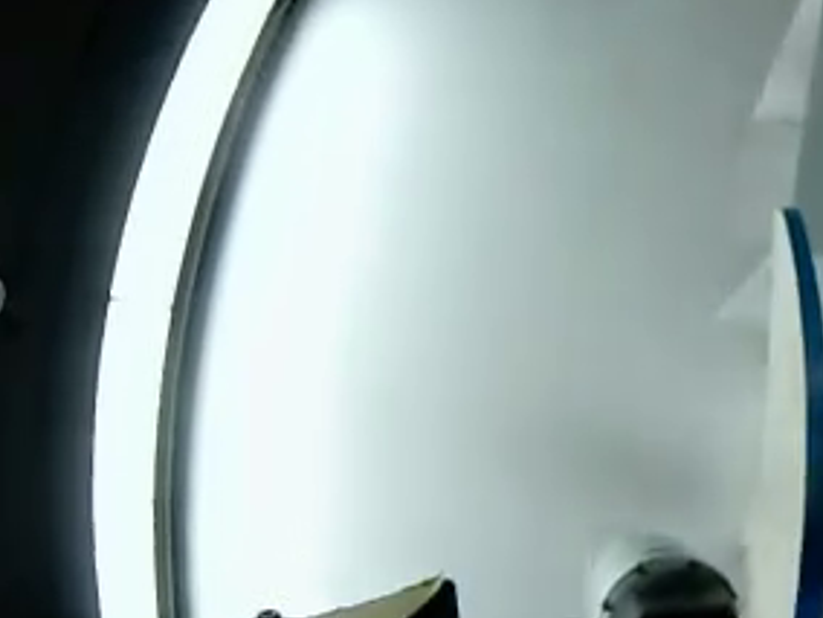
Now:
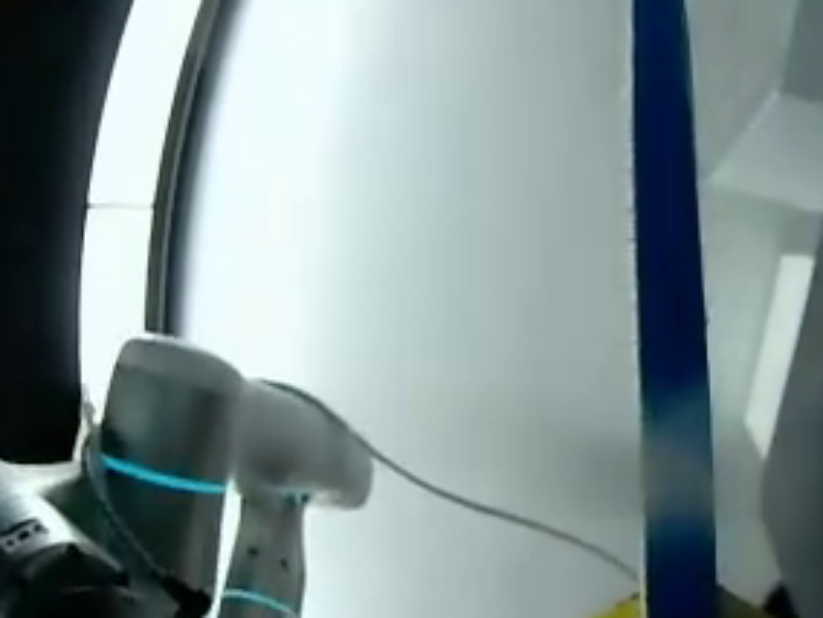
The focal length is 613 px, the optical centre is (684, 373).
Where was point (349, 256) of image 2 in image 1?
[365, 376]
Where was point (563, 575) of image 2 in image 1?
out of view
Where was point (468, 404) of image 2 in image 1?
[479, 524]
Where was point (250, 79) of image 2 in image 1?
[272, 195]
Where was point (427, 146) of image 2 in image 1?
[443, 275]
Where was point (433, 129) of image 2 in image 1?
[448, 258]
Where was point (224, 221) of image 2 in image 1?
[243, 332]
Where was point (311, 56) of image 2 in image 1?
[332, 179]
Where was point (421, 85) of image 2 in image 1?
[438, 215]
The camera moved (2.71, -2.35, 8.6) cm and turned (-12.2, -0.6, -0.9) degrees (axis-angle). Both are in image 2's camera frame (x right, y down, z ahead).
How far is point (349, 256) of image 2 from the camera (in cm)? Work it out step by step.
In image 1: (365, 376)
Lens distortion: too large to triangulate
Depth by eye ≈ 152.2 cm
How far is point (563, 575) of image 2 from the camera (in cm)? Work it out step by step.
In image 1: out of view, so can't triangulate
Depth by eye ≈ 173.0 cm
